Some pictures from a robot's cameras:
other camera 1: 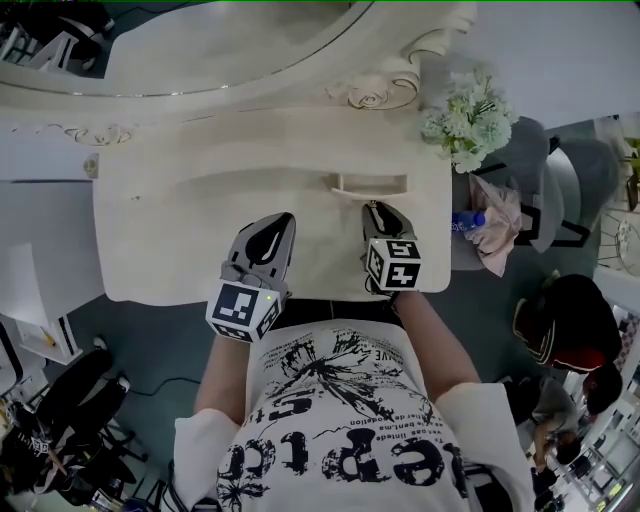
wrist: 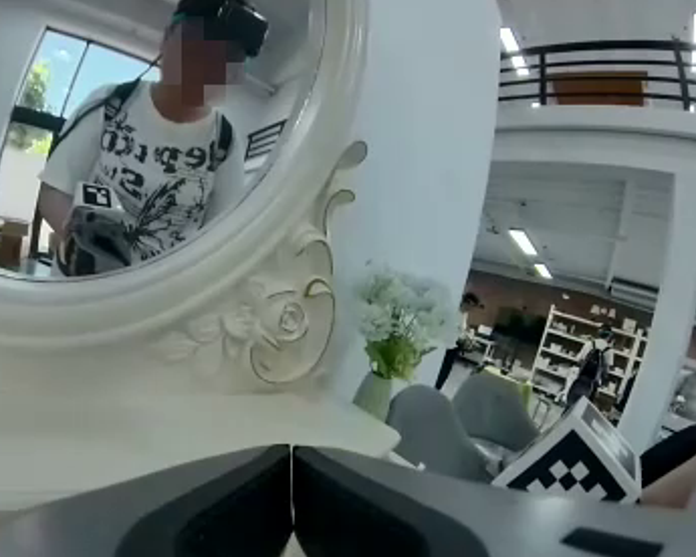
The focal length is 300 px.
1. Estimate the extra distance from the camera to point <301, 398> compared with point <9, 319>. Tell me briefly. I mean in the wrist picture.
Around 224 mm, I think.
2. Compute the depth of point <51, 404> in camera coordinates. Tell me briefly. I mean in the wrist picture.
Somewhere near 168 mm.
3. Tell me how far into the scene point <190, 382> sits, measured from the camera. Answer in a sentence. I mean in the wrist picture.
Its depth is about 268 mm.
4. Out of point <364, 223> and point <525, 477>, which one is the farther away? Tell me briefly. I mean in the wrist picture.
Probably point <364, 223>.
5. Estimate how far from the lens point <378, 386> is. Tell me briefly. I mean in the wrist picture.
Estimated at 430 mm.
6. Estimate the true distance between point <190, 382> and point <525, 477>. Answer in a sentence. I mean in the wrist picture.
They're about 290 mm apart.
